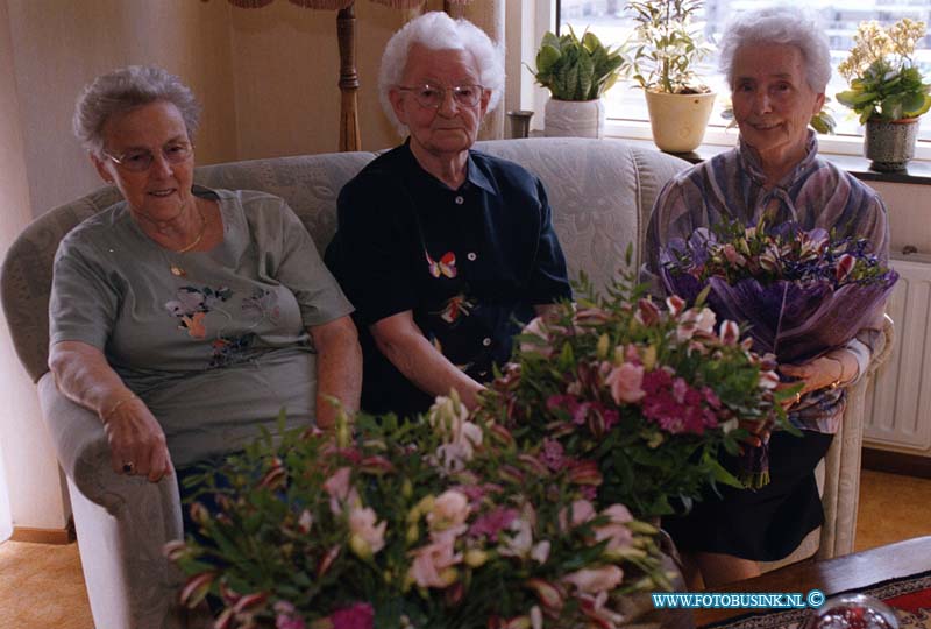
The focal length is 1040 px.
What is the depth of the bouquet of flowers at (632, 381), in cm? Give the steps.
Opposite edges: (522, 330), (756, 485)
Real size ~ 32.9 cm
Size in pixels = sqrt((756 - 522)**2 + (485 - 330)**2) = 281 px
Distance = focal length * real size / size in pixels = 1040 * 32.9 / 281 = 121.8 cm
